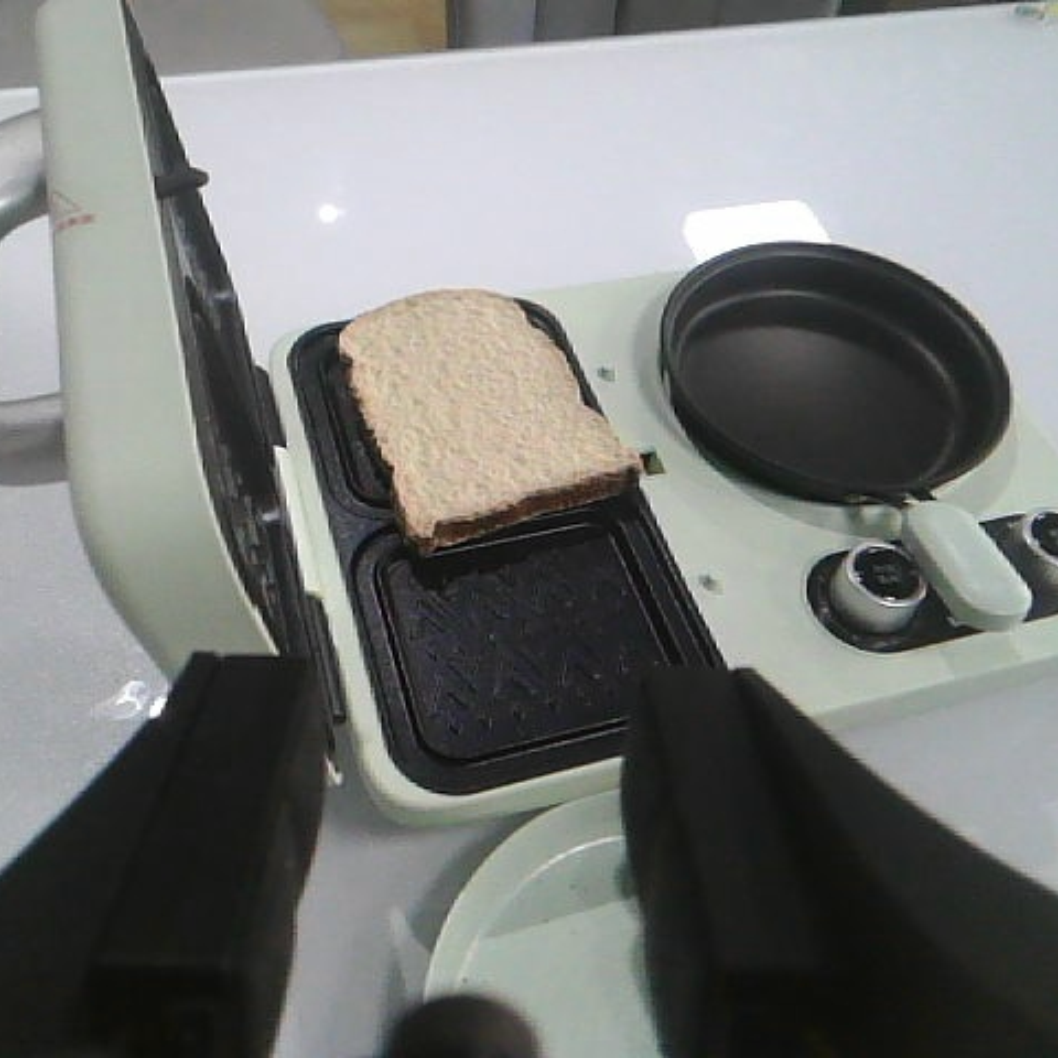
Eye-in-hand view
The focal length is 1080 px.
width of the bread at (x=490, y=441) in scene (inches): 4
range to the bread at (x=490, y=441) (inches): 18
